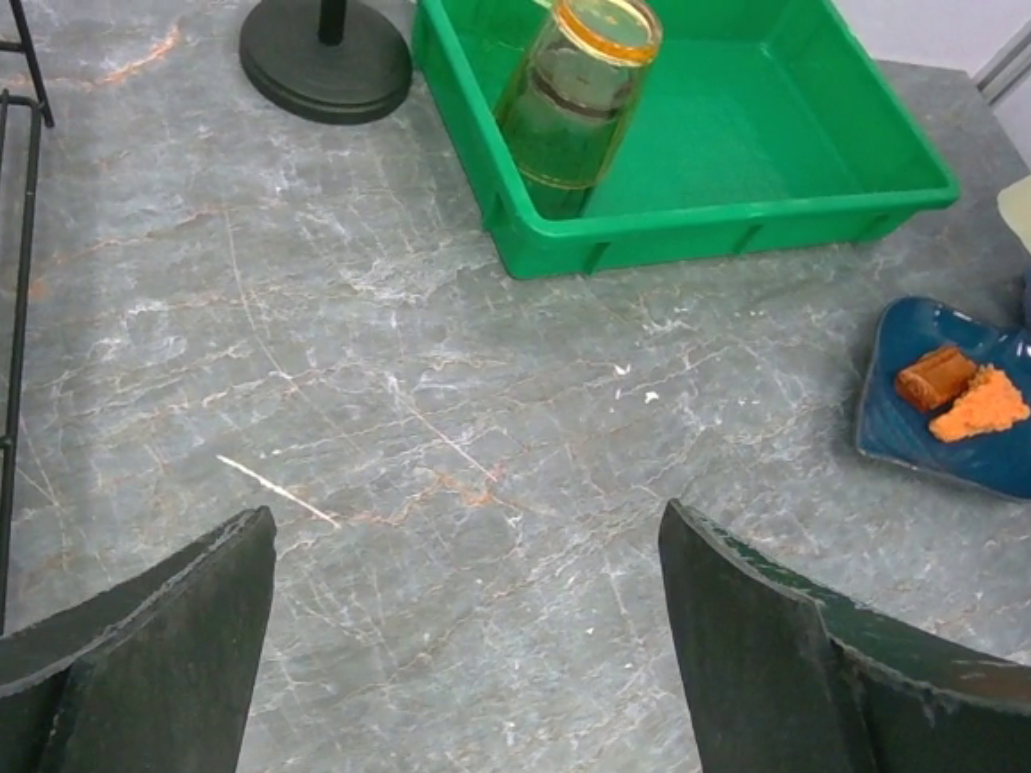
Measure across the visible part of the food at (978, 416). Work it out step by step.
Actual size ≈ 5.7 cm
Edge pixels: (953, 442), (1011, 384)
Size in the image = √((1011 - 953)² + (442 - 384)²) = 82 px
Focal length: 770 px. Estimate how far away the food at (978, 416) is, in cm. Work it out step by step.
Depth = focal length · actual size / size in the image = 770 · 5.7 / 82 = 53.5 cm
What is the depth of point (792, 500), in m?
0.469
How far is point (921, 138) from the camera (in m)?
0.581
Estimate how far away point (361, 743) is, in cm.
34.1
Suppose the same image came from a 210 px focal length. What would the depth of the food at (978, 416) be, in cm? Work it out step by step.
Depth = focal length · actual size / size in the image = 210 · 5.7 / 82 = 14.6 cm
